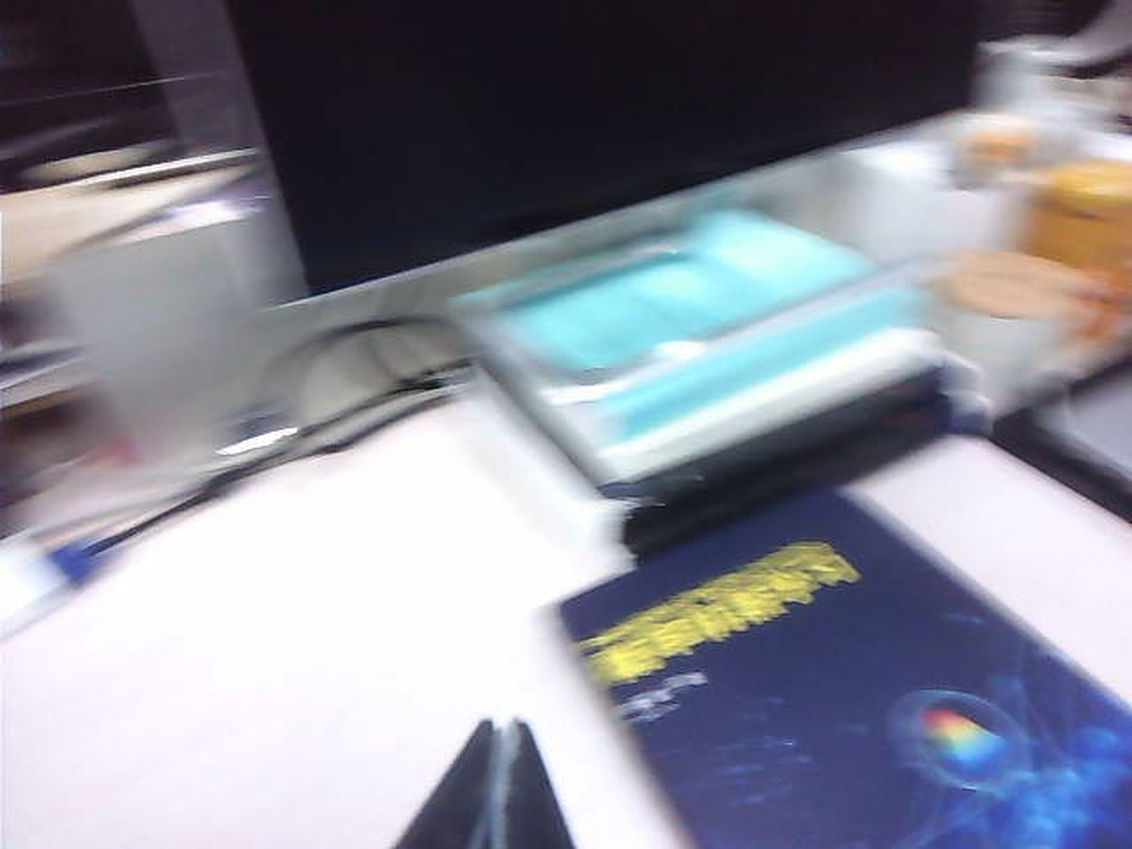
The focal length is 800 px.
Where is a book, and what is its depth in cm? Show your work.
Position in the image: (819, 690)
Edges: (589, 669), (1078, 669)
Apparent size = 1078 − 589 = 489 px
Actual size ≈ 22.9 cm
Distance = focal length × actual size / apparent size = 800 × 22.9 / 489 = 37.5 cm
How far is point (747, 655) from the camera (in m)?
0.39
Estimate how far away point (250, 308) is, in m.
0.54
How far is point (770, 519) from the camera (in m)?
0.47
